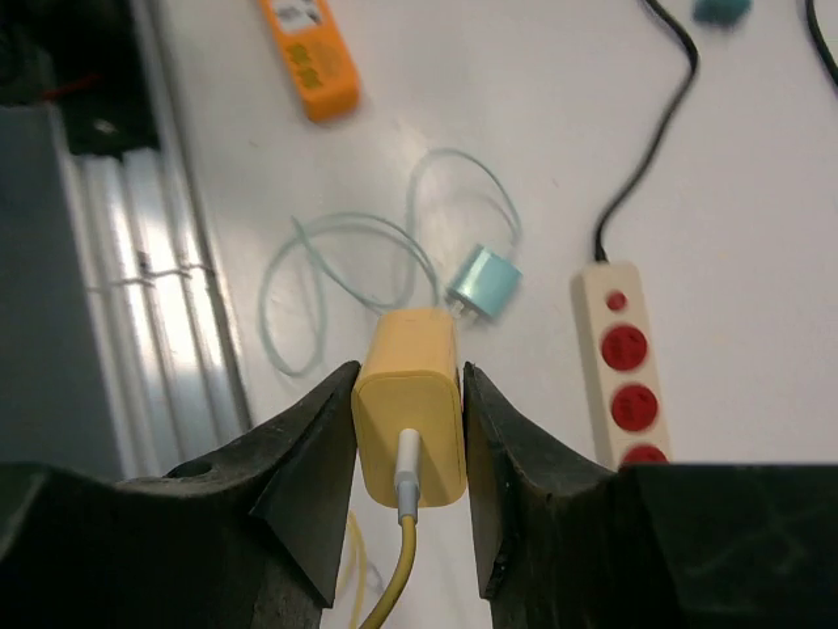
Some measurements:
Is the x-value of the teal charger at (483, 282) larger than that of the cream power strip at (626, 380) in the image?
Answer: no
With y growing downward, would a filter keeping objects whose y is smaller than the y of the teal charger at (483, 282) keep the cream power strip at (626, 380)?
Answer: no
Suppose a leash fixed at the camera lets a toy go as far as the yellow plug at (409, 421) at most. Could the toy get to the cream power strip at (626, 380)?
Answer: no
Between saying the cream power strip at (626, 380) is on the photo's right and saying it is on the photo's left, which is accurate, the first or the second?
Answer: the first
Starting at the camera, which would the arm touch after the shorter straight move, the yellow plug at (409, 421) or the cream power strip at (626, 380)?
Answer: the yellow plug
